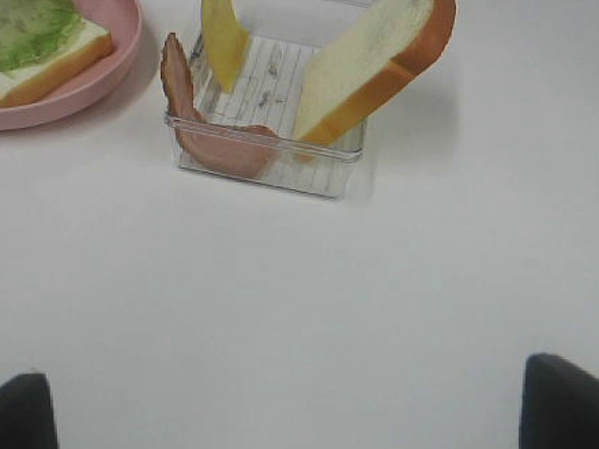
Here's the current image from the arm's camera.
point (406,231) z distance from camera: 46.3 centimetres
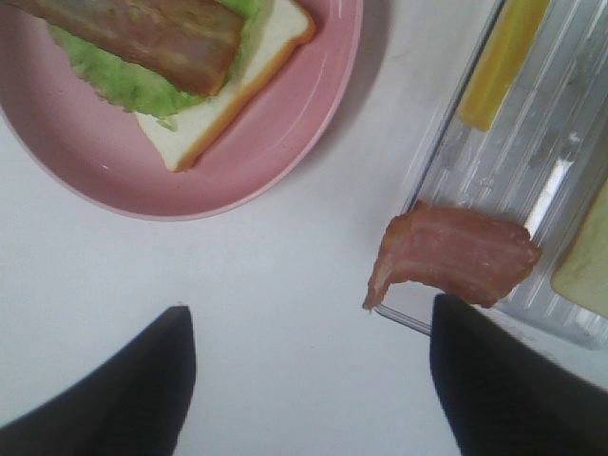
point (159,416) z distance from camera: 8.7 centimetres
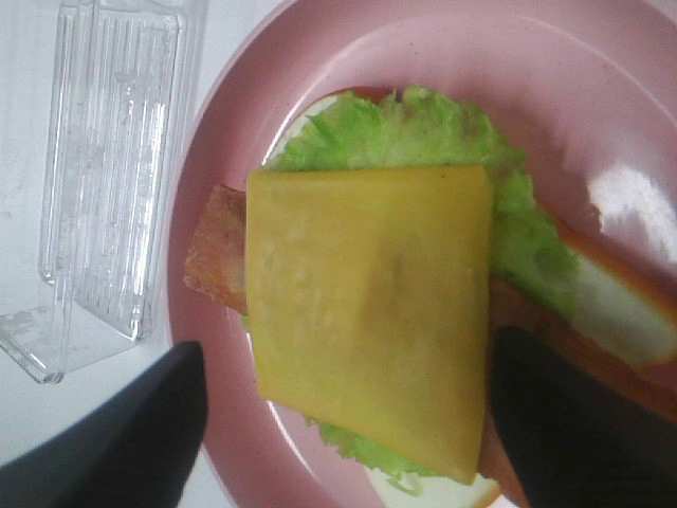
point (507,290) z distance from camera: 13.2 centimetres
